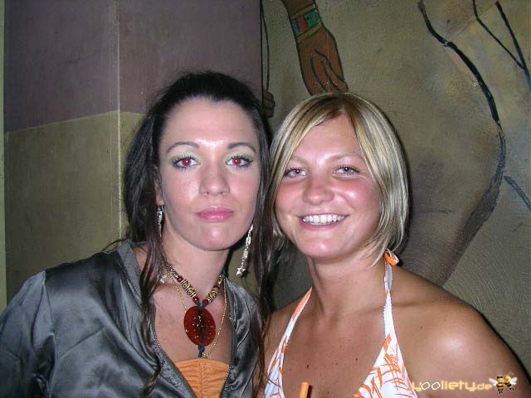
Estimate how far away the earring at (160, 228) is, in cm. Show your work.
Edges: (160, 205), (163, 283)
True size: about 10.3 cm
Apparent size = sqrt((163 - 160)^2 + (283 - 205)^2) = 78 px
Focal length: about 580 px
Depth = focal length * true size / apparent size = 580 * 10.3 / 78 = 76.6 cm
